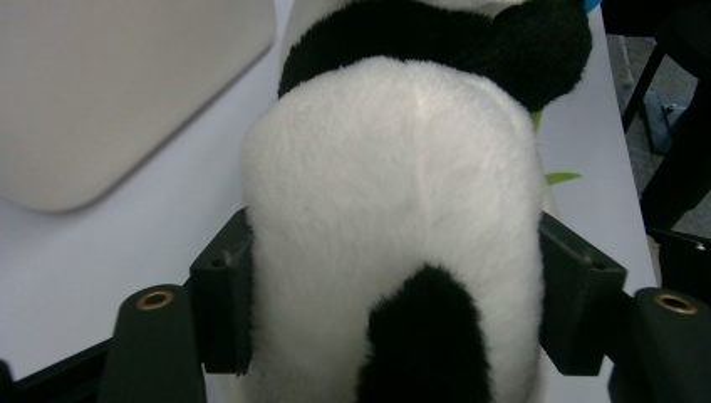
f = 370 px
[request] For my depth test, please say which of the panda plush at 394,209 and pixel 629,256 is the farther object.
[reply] Farther: pixel 629,256
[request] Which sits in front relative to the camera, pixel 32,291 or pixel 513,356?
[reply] That would be pixel 513,356.
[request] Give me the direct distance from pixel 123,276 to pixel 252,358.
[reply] They're about 6.6 inches apart.
